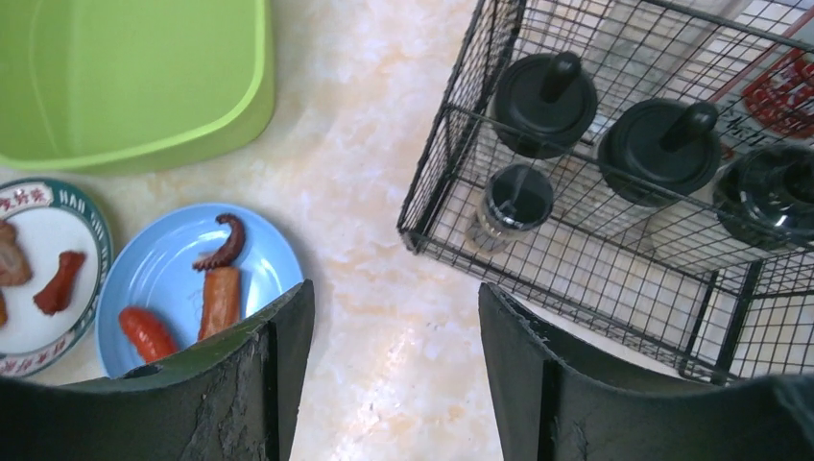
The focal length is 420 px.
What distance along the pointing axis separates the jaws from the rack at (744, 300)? about 8.2 cm
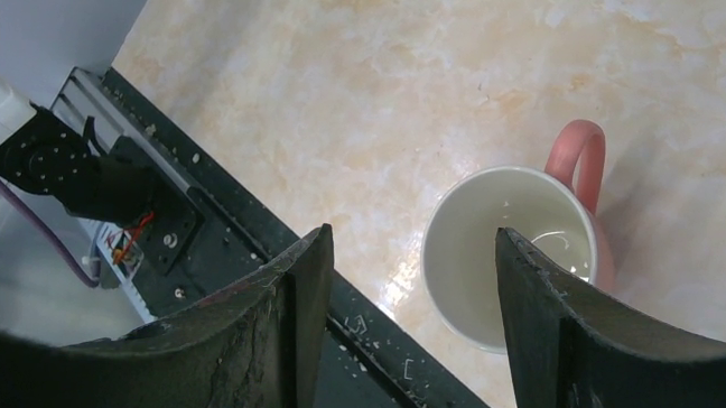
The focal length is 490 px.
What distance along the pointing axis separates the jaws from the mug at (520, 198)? about 6.4 cm
